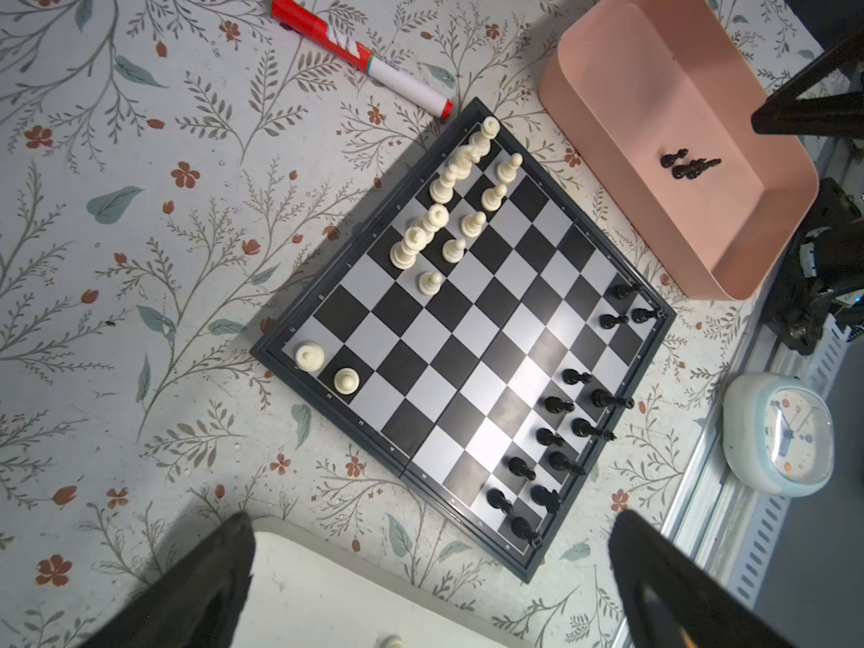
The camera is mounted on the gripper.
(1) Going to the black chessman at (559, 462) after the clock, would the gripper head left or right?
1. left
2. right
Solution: 1
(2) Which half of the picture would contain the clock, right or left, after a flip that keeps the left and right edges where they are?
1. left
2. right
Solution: 2
